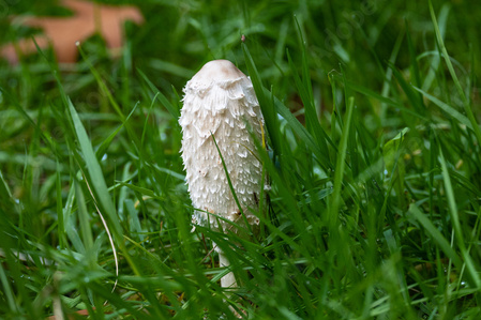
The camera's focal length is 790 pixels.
A string stretched from the mushroom seen at <235, 143> to the mushroom stem seen at <228, 276> would measure 9.2 cm.
From the lens, the mushroom stem is about 49.1 cm away.
Along the camera's viewing axis, the mushroom seen at <235, 143> is 44.7 cm out.
